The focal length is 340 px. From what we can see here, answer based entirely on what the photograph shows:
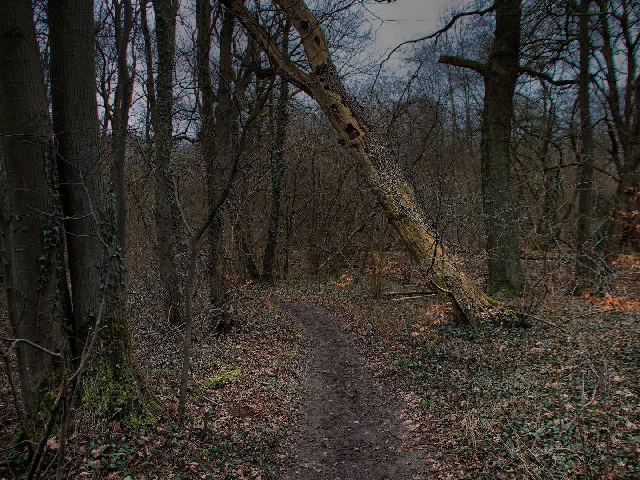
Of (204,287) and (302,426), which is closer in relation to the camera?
(302,426)

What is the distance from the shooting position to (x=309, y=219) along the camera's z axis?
702 inches

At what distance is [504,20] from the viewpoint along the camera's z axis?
765cm

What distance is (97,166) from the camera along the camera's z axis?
3.43m

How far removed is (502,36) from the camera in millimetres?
7724

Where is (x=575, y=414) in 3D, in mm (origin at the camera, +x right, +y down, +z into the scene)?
(2609, 1780, 3406)

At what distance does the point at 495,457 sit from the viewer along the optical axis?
10.9 ft

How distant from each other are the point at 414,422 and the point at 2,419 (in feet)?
13.6

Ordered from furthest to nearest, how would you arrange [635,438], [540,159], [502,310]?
1. [540,159]
2. [502,310]
3. [635,438]

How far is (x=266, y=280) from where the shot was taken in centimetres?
1533

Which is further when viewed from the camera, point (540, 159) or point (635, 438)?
point (540, 159)

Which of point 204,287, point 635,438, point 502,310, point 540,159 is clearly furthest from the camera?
point 540,159

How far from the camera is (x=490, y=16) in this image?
28.9 feet

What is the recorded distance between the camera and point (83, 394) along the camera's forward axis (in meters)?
3.19

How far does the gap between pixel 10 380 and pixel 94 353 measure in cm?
94

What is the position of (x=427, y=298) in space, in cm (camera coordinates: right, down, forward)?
(314, 172, 993)

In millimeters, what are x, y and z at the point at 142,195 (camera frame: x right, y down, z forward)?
(-6812, -1705, 13595)

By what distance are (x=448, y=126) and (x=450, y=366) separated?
14.2 metres

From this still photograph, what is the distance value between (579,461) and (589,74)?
922cm

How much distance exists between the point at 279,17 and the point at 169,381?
11043 mm

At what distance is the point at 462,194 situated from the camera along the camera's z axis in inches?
405

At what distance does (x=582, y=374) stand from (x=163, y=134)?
7.54 meters

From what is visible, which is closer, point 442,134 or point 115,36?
point 115,36
